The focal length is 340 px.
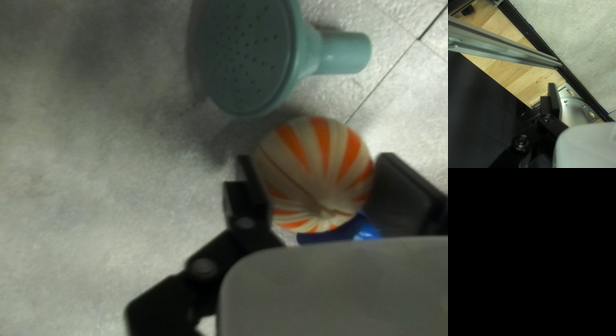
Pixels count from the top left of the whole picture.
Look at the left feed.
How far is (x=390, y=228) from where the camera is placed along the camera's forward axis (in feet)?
0.480

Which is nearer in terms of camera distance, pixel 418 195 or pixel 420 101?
pixel 418 195

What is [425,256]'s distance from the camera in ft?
0.268

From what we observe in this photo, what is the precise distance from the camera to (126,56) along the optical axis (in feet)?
0.478

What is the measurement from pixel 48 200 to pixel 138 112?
0.239 ft

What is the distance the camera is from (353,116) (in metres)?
0.167

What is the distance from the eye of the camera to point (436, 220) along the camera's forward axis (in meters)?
0.124

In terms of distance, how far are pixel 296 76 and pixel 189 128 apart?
0.206ft

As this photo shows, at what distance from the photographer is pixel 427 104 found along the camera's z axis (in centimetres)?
16.7

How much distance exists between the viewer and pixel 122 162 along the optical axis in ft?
0.554

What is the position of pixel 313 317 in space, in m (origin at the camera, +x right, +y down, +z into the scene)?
(0.018, 0.030, 0.068)

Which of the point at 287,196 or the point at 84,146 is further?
the point at 84,146

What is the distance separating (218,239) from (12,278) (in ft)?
0.525

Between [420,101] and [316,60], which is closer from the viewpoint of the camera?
[316,60]

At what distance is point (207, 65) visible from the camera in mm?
136

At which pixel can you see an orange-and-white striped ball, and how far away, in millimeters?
[315, 177], 128 millimeters

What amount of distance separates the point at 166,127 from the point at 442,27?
0.420ft

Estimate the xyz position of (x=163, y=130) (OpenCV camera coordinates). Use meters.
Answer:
(-0.030, -0.018, 0.163)
